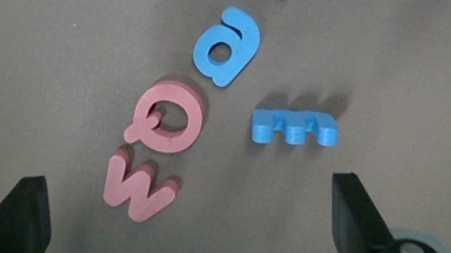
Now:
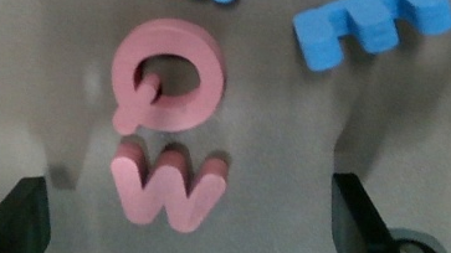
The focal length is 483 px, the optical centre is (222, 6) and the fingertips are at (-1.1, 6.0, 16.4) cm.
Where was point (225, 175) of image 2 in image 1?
[176, 192]
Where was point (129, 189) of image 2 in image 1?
[114, 178]
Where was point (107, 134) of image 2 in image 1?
[114, 139]
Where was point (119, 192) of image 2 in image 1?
[107, 179]
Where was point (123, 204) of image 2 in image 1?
[106, 187]
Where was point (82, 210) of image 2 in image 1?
[84, 187]
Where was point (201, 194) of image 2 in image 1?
[157, 198]
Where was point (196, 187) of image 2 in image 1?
[155, 193]
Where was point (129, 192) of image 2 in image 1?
[113, 181]
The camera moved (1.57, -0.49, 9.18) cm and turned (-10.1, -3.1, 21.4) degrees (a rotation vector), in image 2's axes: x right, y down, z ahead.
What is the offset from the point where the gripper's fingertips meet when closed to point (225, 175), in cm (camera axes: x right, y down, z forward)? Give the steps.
Same point in image 1: (176, 192)
Lens distortion: small
Corrected for the turn = (176, 192) rotated by (10.1, 3.1, -21.4) degrees = (256, 100)
Disparity in y = 100 - 175 = -75 px
Pixels from centre = 100 - 6 = 94 px
Depth = (focal length × move down - pixels from centre × move ahead) / disparity = (483 × (-0.49) - 94 × 9.18) / (-75) = (-236.67 - 862.92) / (-75) = -1099.59 / (-75) = 14.7 cm
Right of the camera = (x - centre x) × depth / focal length = (225 - 222) × 14.7 / 483 = 0.1 cm
Down from the camera = (y - centre y) × depth / focal length = (175 - 6) × 14.7 / 483 = 5.1 cm
From the fingertips = (right, down, depth) - fingertips = (0.1, 5.1, 14.7) - (-1.1, 6.0, 16.4) = (1.2, -0.9, -1.7) cm
Would closing now pinch that exact spot? yes
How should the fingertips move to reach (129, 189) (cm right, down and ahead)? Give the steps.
Same point in image 1: (114, 178)
Lens distortion: small
Corrected for the turn = (114, 178) rotated by (10.1, 3.1, -21.4) degrees = (196, 109)
Disparity in y = 109 - 189 = -80 px
Pixels from centre = 109 - 6 = 103 px
Depth = (focal length × move down - pixels from centre × move ahead) / disparity = (483 × (-0.49) - 103 × 9.18) / (-80) = (-236.67 - 945.54) / (-80) = -1182.21 / (-80) = 14.8 cm
Right of the camera = (x - centre x) × depth / focal length = (129 - 222) × 14.8 / 483 = -2.8 cm
Down from the camera = (y - centre y) × depth / focal length = (189 - 6) × 14.8 / 483 = 5.6 cm
From the fingertips = (right, down, depth) - fingertips = (-2.8, 5.6, 14.8) - (-1.1, 6.0, 16.4) = (-1.7, -0.4, -1.6) cm
Would closing now pinch that exact spot? yes
